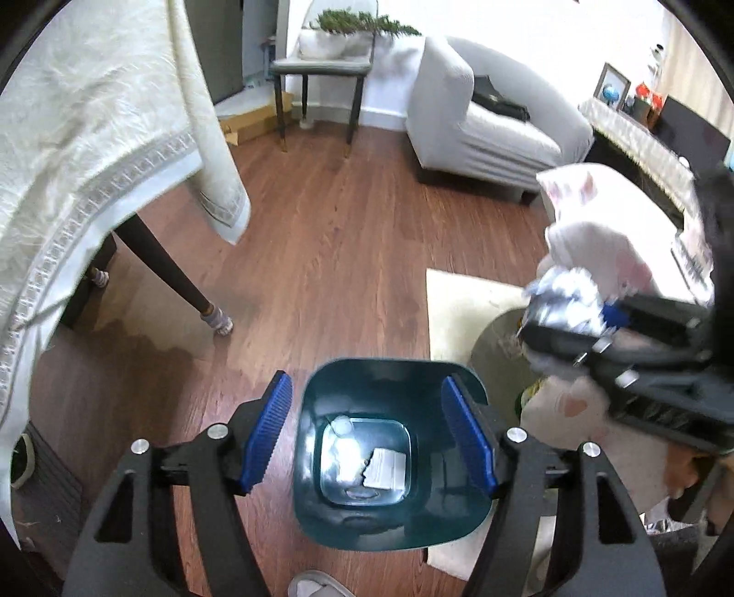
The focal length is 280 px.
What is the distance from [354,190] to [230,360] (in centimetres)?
72.9

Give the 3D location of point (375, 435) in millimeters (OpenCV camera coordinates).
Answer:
(21, 260, 520)

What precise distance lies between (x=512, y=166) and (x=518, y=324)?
0.719 meters

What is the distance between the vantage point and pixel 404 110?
129.6cm

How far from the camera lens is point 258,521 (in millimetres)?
393

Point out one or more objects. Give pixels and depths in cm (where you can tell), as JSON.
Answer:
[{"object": "cream rug", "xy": [464, 303], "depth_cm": 74.3}, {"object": "grey armchair", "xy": [482, 124], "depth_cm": 77.7}, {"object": "chair", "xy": [321, 69], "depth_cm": 79.5}, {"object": "dark teal trash bin", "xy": [390, 524]}, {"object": "paper ball", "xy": [564, 299], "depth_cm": 12.3}, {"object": "white paper scrap", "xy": [386, 466], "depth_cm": 45.3}]

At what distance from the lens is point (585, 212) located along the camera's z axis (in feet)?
0.631

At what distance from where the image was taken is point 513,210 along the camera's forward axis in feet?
3.546

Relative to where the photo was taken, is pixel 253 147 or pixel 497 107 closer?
pixel 497 107

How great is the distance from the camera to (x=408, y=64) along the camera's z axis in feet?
3.478

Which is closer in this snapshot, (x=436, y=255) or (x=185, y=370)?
(x=185, y=370)

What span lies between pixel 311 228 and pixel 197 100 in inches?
24.73

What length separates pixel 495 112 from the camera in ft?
2.788

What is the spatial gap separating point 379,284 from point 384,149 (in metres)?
0.838

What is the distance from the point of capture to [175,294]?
25.40 inches

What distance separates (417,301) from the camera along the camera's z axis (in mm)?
730

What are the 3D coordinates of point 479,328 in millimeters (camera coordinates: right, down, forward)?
(305, 63, 703)

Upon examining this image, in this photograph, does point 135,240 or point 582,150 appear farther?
point 582,150
